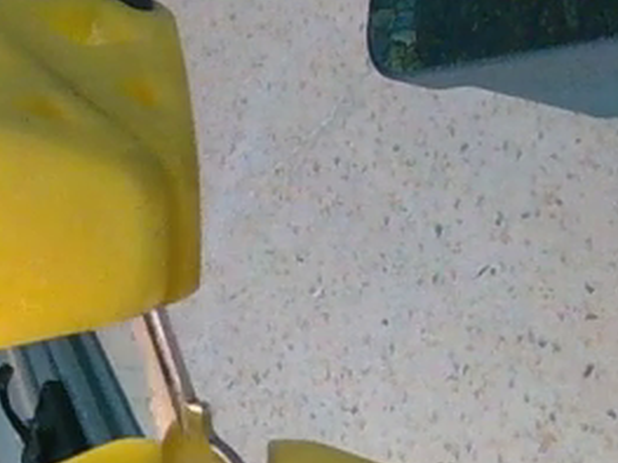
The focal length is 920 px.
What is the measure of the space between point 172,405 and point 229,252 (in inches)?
13.18

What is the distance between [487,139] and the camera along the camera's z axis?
0.301 m

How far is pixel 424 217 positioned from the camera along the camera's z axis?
32.2 cm

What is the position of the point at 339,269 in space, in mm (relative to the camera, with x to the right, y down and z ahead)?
(11, 14, 360)

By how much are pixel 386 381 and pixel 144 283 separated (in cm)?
25.4

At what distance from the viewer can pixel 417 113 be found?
0.330m

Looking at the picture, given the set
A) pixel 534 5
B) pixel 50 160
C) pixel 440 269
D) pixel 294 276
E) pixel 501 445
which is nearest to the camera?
pixel 50 160

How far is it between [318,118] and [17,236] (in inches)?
12.08

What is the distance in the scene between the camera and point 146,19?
105 mm

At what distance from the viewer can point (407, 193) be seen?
33.1cm

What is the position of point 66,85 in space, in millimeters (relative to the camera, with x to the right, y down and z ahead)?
(-24, -14, 87)

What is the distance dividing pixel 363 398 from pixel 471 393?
54mm

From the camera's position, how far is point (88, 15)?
10.3 cm

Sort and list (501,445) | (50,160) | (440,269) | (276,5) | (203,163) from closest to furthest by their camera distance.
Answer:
1. (50,160)
2. (501,445)
3. (440,269)
4. (276,5)
5. (203,163)

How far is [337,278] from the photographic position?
1.179ft

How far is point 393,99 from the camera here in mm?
343

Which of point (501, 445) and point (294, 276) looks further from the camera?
point (294, 276)

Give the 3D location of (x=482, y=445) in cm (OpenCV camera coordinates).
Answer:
(5.1, 6.3, 29.0)

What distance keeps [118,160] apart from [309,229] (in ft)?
0.986

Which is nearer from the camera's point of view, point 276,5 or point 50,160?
point 50,160

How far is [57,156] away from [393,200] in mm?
263

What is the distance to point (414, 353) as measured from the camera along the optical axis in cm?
31.9
